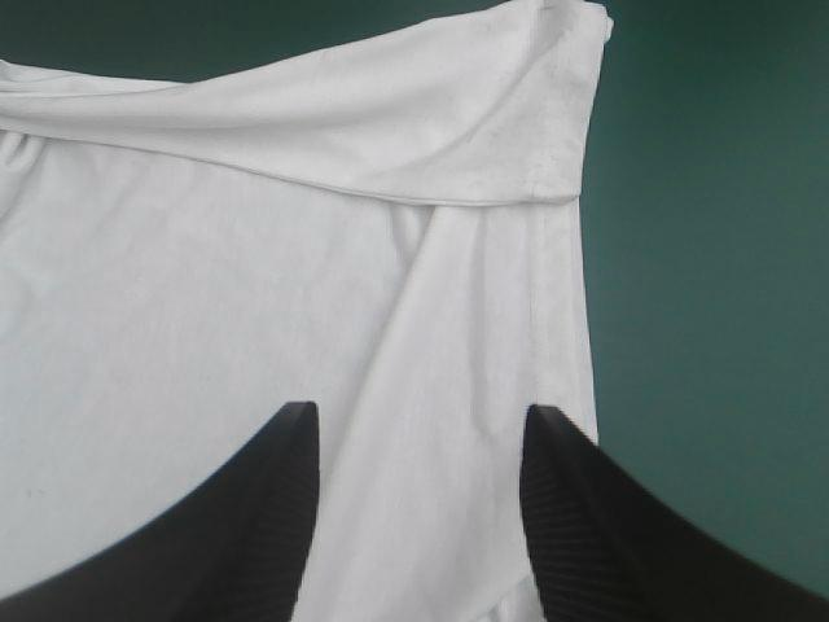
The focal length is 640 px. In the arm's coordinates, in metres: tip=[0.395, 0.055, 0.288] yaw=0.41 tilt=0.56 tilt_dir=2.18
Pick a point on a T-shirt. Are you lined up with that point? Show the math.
T-shirt: at (338, 227)
Spot straight below the gripper: (461, 420)
Gap right in the image ≈ -0.067 m
Gap up in the image ≈ 0.101 m
Image right, in the arm's axes = (cos(yaw), sin(yaw)) = (cos(0.41), sin(0.41)) = (0.917, 0.399)
Image up, in the arm's axes = (-sin(yaw), cos(yaw)) = (-0.399, 0.917)
Move = gap right × image right + gap up × image up = -0.067 × (0.917, 0.399) + 0.101 × (-0.399, 0.917) = (-0.102, 0.066) m
New position = tip + move = (0.395, 0.055) + (-0.102, 0.066) = (0.293, 0.121) m
Distance to move = √((-0.102)² + 0.066²) = 0.121 m
Lined up (within 0.02 m)? 0.121 ≥ 0.02, so no
